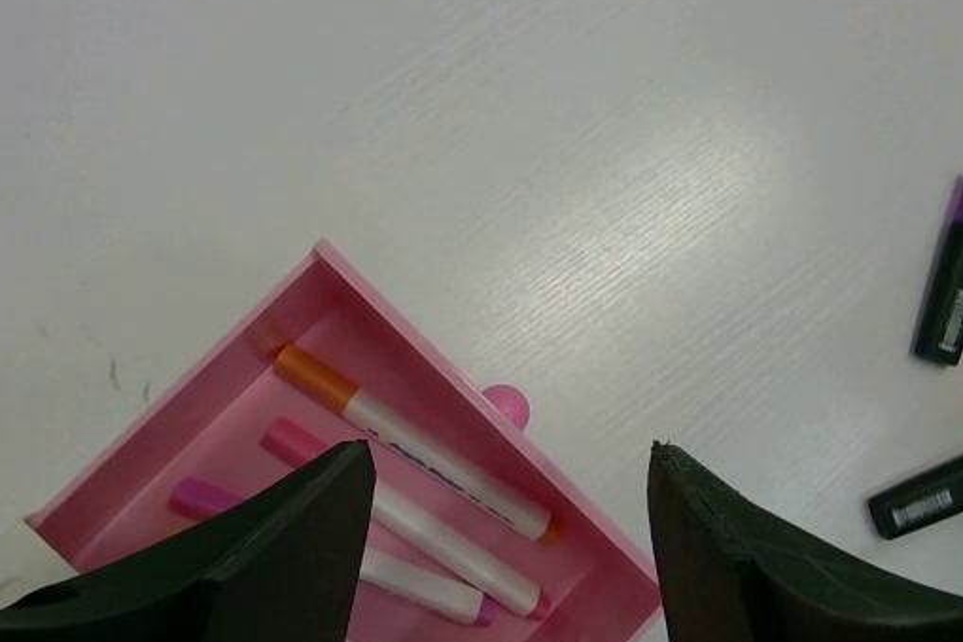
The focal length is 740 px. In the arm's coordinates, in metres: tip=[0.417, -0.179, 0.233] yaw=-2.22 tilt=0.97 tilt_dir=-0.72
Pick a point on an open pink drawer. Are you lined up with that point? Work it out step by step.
Open pink drawer: pixel (227, 430)
Spot straight below the gripper: (485, 453)
Gap right in the picture ~ -0.093 m
Gap up in the picture ~ 0.008 m
Picture right, in the arm's axes = (cos(yaw), sin(yaw)) = (cos(-2.22), sin(-2.22)) = (-0.605, -0.797)
Picture up, in the arm's axes = (-sin(yaw), cos(yaw)) = (0.797, -0.605)
Move = gap right * picture right + gap up * picture up = -0.093 * (-0.605, -0.797) + 0.008 * (0.797, -0.605) = (0.063, 0.069) m
New position = tip + move = (0.417, -0.179) + (0.063, 0.069) = (0.480, -0.110) m
Length of the move = sqrt(0.063**2 + 0.069**2) = 0.093 m
Lined up (within 0.02 m)? 0.093 >= 0.02, so no
